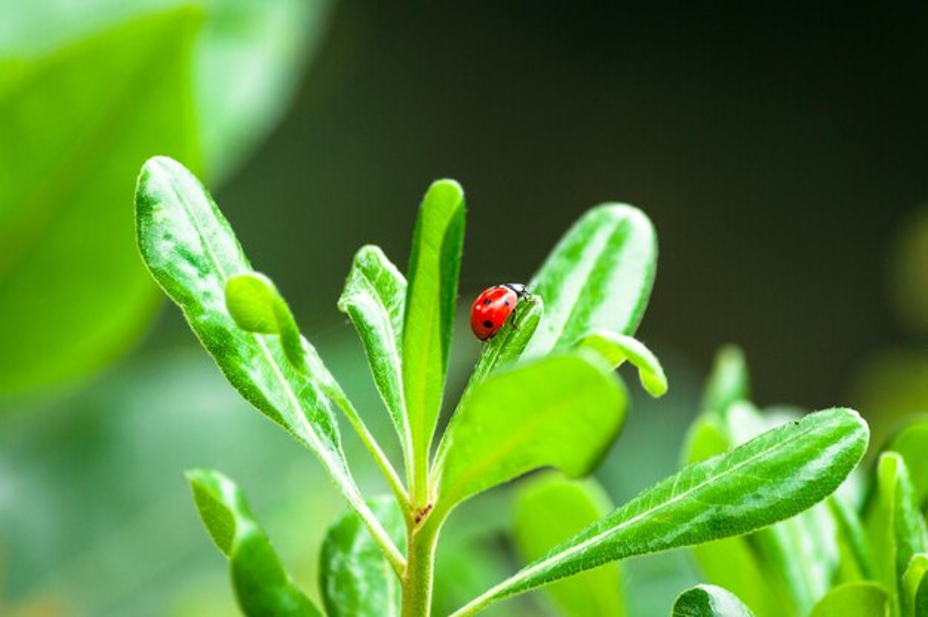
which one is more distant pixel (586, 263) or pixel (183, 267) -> Pixel (586, 263) is the farther one.
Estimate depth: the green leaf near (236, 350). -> It's roughly 7.0 inches from the lens.
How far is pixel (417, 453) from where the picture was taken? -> Approximately 6.9 inches.
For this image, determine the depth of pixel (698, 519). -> Around 6.7 inches.
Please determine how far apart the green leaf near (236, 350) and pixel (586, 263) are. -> It's about 1.7 inches.
